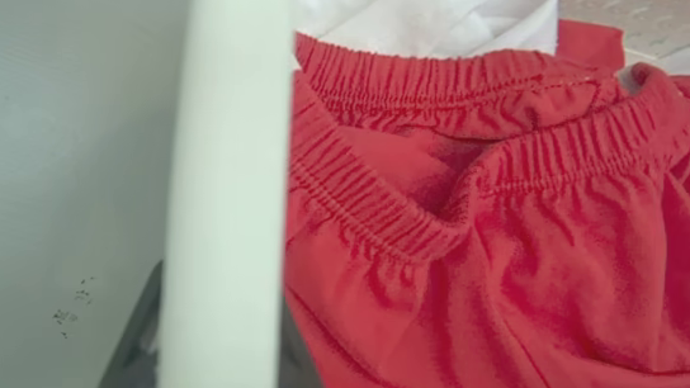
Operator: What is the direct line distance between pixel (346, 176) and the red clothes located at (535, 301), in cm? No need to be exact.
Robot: It comes to 7 centimetres.
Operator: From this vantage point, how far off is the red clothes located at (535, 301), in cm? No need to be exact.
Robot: Maybe 19 centimetres.
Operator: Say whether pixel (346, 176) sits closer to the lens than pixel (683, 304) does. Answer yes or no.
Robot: yes
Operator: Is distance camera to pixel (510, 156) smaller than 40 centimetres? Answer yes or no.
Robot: yes
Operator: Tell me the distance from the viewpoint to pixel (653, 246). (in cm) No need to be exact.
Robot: Looks like 19 centimetres.
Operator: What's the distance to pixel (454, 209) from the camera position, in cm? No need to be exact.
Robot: Looks like 18 centimetres.
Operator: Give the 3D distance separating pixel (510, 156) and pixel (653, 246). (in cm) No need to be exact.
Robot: The distance is about 5 centimetres.
